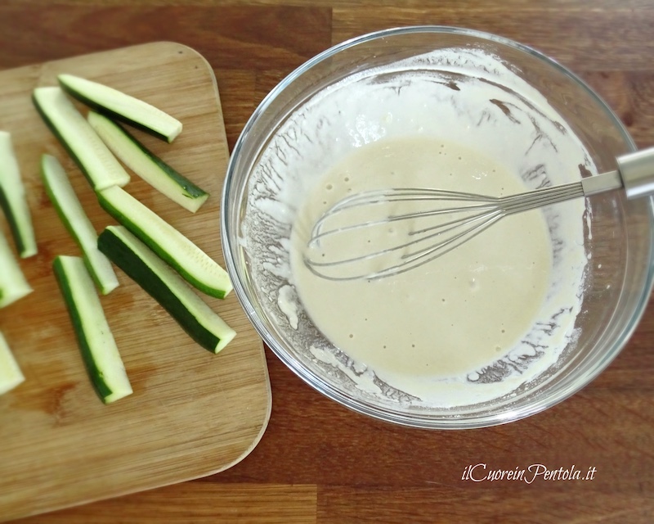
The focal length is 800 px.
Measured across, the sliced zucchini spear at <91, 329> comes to 17 mm.
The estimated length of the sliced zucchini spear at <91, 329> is 80 mm.
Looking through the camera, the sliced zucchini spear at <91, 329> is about 416 mm away.
